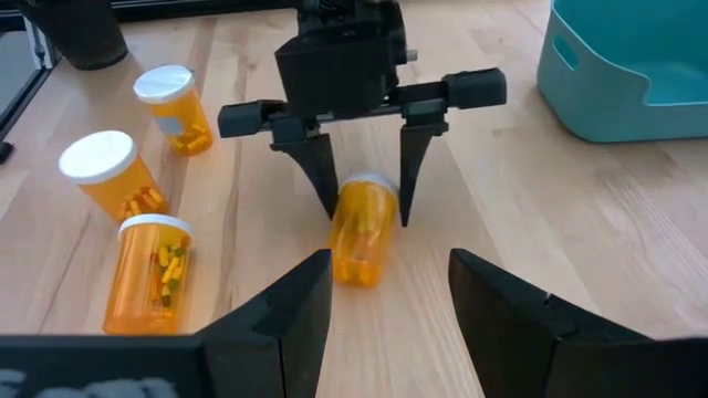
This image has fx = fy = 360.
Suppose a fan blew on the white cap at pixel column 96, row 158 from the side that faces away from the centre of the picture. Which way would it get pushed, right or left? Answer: right
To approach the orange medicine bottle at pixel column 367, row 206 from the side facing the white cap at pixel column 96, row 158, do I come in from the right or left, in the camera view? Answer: left
